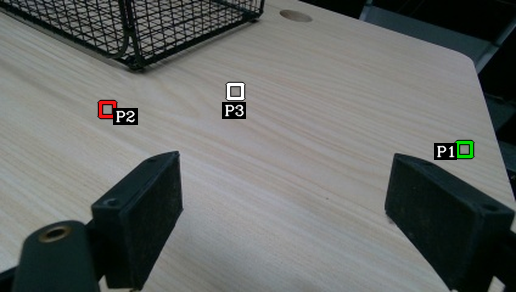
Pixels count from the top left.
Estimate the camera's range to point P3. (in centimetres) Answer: 21.7 centimetres
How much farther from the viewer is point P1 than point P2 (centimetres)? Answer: 3.2 centimetres
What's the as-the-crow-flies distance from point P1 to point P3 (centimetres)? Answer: 19.0 centimetres
